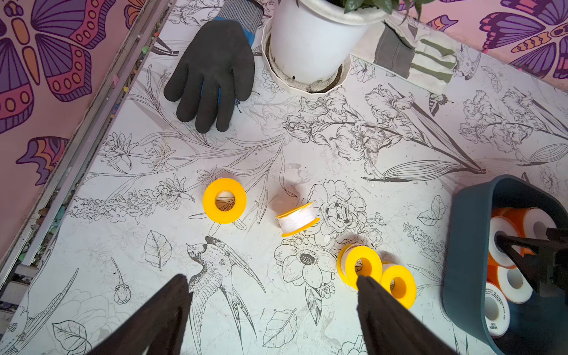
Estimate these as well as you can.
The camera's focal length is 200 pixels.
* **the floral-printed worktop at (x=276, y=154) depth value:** 32.6 centimetres.
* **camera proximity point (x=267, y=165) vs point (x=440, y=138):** Point (x=267, y=165).
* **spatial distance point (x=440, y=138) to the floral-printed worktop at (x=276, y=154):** 32.9 centimetres.
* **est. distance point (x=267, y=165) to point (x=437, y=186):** 31.7 centimetres.
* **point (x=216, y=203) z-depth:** 29.4 centimetres.
